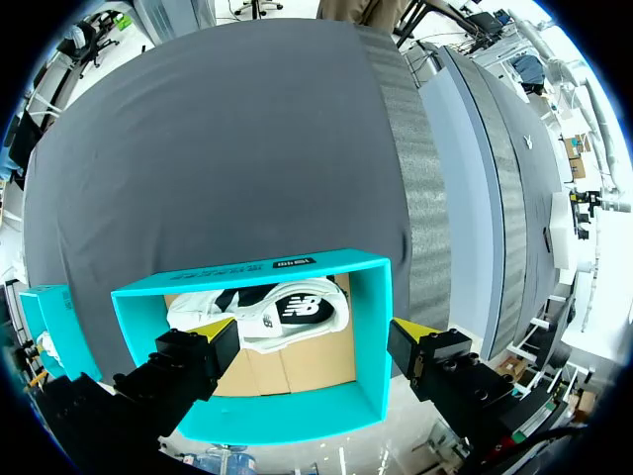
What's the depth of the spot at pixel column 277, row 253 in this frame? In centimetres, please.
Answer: 34.6 centimetres
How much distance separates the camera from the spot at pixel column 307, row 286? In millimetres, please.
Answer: 271 millimetres
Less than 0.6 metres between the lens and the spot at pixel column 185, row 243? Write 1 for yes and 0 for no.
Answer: 1
